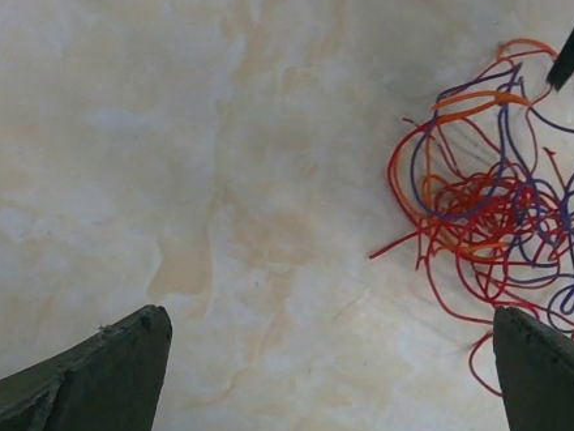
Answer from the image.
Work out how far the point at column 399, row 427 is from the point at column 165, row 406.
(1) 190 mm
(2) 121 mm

(2)

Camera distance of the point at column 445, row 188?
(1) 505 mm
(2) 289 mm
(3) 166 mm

(2)

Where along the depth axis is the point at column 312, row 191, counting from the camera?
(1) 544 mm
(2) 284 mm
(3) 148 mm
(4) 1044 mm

(2)

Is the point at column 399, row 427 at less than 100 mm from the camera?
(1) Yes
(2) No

(2)

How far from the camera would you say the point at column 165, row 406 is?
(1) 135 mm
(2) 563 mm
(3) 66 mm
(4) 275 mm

(4)

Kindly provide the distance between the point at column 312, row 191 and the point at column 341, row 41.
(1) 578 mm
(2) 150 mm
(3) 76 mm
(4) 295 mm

(3)

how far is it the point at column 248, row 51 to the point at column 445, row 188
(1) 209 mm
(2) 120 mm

(2)

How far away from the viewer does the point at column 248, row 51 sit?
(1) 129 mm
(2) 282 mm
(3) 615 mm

(2)

